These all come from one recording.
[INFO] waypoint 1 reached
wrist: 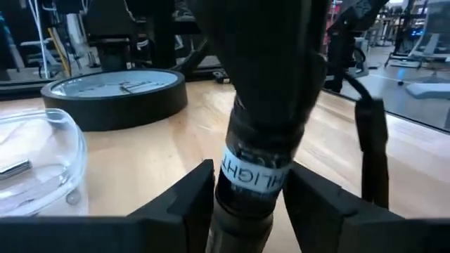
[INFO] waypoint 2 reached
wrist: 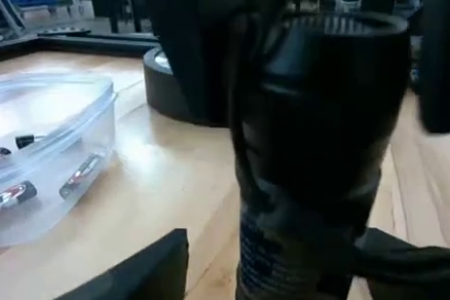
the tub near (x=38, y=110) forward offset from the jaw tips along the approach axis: 8.6 in
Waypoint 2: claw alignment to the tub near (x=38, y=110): left: 8.1 in, then up: 0.6 in
